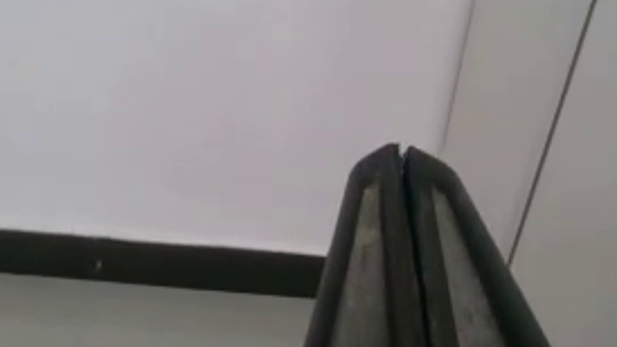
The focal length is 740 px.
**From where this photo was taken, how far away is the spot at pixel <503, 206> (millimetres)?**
about 593 mm

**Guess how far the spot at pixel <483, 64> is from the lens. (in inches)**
about 27.1 in

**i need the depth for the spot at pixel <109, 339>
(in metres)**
about 0.912 m

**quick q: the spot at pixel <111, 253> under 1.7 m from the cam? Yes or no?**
yes

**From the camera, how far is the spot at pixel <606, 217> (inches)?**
about 22.1 in

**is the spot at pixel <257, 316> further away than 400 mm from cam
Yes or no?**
yes

